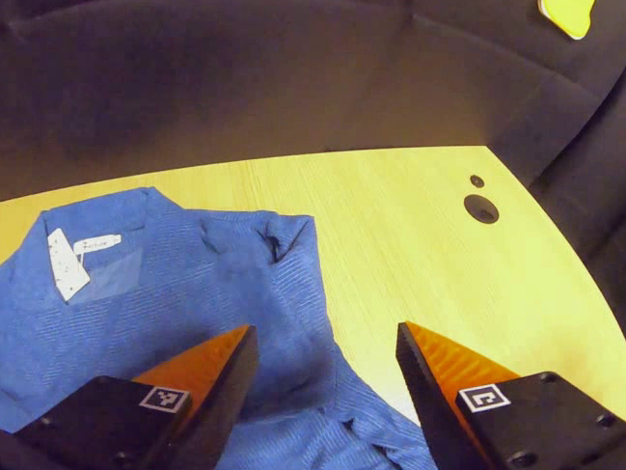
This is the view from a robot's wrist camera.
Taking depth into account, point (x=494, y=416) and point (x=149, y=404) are 101 mm apart.
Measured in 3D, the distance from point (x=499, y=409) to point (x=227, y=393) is 97 mm.
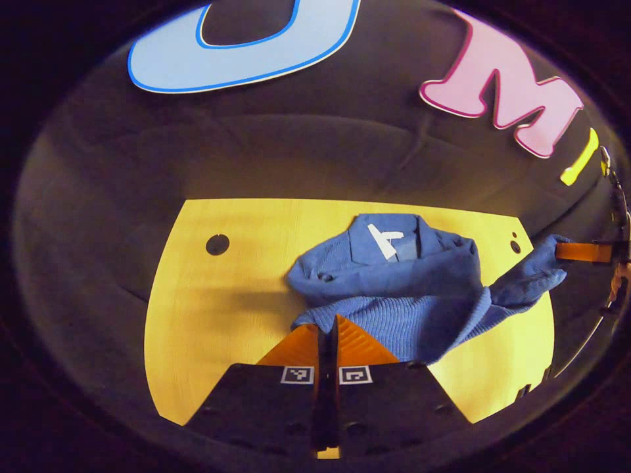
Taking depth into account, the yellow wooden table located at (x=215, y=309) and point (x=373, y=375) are 439 mm apart.
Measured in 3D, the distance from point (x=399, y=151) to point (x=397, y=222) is 231 mm.
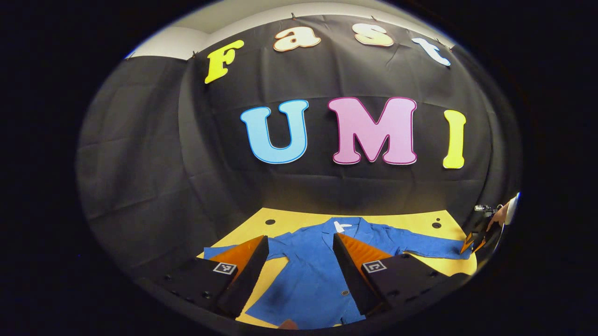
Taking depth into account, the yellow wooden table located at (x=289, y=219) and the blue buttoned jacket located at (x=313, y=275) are 425 mm apart.
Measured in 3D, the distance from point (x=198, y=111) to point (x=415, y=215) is 1462 mm.
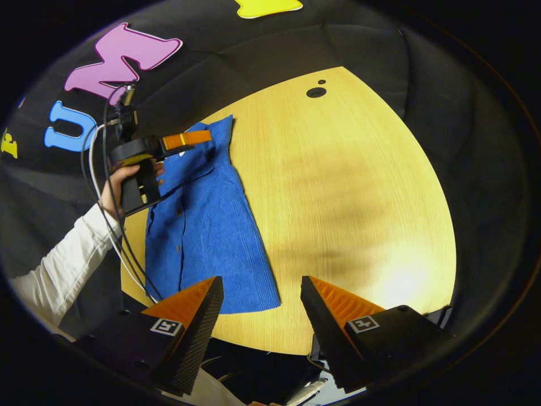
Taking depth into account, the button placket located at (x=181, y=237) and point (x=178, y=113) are 498 mm apart.
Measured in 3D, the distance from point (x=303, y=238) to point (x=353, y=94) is 394 mm.
